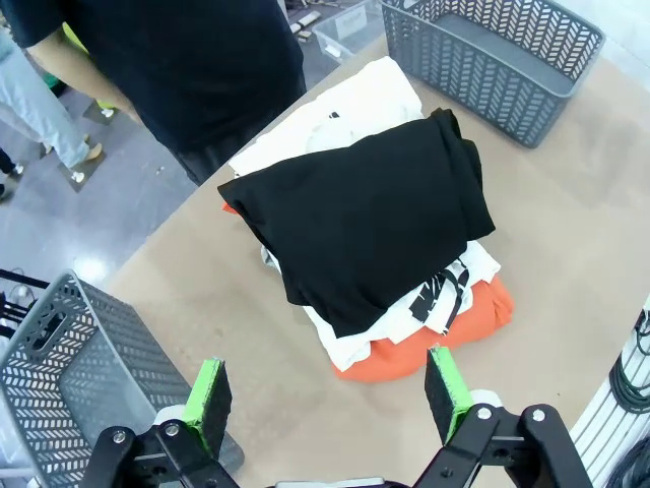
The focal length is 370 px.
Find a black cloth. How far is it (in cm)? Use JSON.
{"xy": [360, 221], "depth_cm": 27.5}
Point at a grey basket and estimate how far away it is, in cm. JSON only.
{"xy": [495, 65], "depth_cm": 38.2}
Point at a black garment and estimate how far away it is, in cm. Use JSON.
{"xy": [201, 163], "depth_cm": 74.8}
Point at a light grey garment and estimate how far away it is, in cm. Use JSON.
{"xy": [25, 94], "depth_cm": 118.7}
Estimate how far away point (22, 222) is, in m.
1.802
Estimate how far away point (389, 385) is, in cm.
38.7
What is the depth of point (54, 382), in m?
0.434
